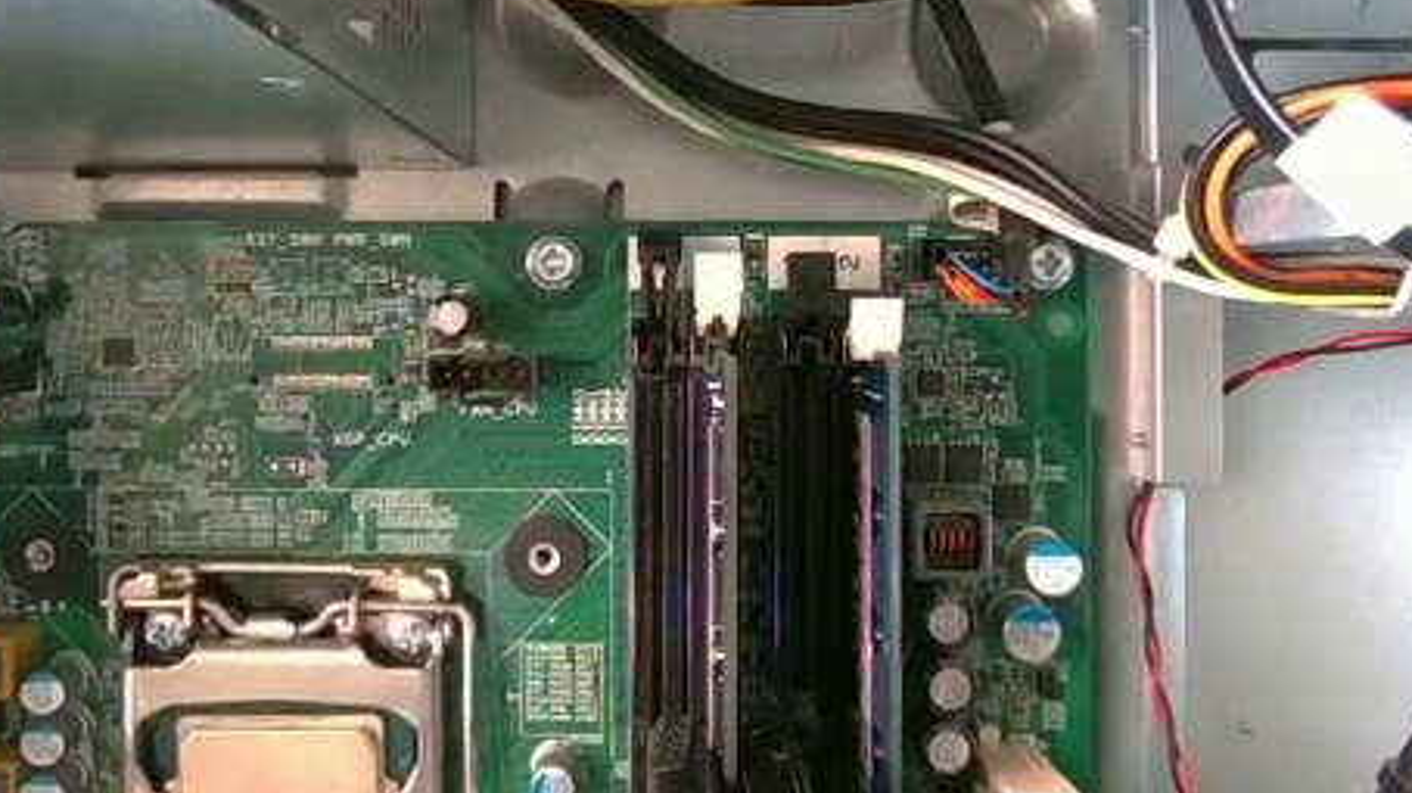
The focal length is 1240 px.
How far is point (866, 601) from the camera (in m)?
0.162
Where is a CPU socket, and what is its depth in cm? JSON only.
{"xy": [297, 701], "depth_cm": 17.8}
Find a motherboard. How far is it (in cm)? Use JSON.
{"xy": [138, 586], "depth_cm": 17.8}
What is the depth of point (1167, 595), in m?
0.189
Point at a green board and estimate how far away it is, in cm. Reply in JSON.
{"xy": [222, 399], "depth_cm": 18.2}
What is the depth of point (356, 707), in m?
0.178
